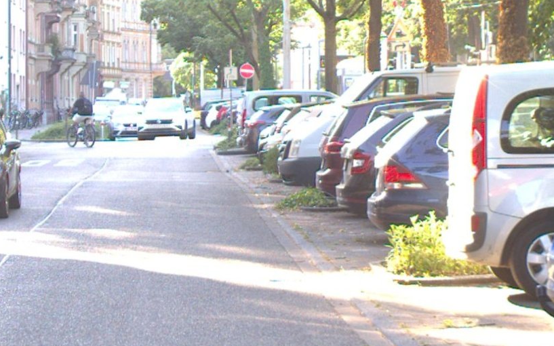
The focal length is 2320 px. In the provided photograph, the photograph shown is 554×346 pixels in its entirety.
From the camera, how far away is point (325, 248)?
24.8 meters

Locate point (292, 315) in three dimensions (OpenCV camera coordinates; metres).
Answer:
(0.11, 1.04, 17.11)

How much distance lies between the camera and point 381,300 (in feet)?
60.2

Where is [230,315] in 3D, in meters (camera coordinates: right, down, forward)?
(-0.34, 1.03, 16.98)

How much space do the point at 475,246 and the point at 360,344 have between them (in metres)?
3.26

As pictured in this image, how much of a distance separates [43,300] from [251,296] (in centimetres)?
179

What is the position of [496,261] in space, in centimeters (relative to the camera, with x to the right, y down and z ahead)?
(166, 66, 1758)

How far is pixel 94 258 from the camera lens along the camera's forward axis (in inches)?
887

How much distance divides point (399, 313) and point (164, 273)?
4.39 metres

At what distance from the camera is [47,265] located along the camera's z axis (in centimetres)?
2152

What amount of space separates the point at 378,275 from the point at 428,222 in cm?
161

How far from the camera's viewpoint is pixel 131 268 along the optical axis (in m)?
21.2

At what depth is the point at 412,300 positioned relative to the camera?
18280mm

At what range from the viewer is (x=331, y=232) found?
27399mm

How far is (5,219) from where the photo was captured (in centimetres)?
2937

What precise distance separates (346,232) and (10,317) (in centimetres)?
1118

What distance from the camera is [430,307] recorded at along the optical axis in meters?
17.6
